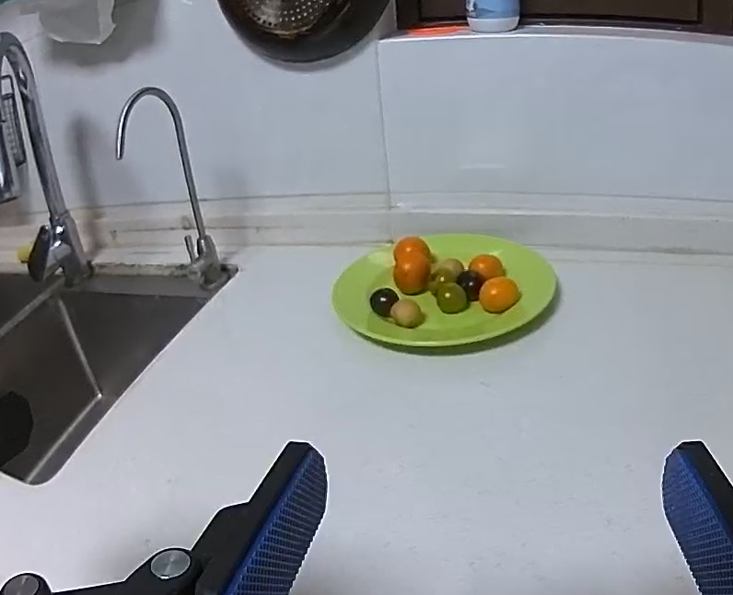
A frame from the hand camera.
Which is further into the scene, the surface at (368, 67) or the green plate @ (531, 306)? the surface at (368, 67)
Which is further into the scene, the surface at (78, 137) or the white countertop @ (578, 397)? the surface at (78, 137)
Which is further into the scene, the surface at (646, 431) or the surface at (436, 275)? the surface at (436, 275)
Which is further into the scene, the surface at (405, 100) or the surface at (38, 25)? the surface at (38, 25)
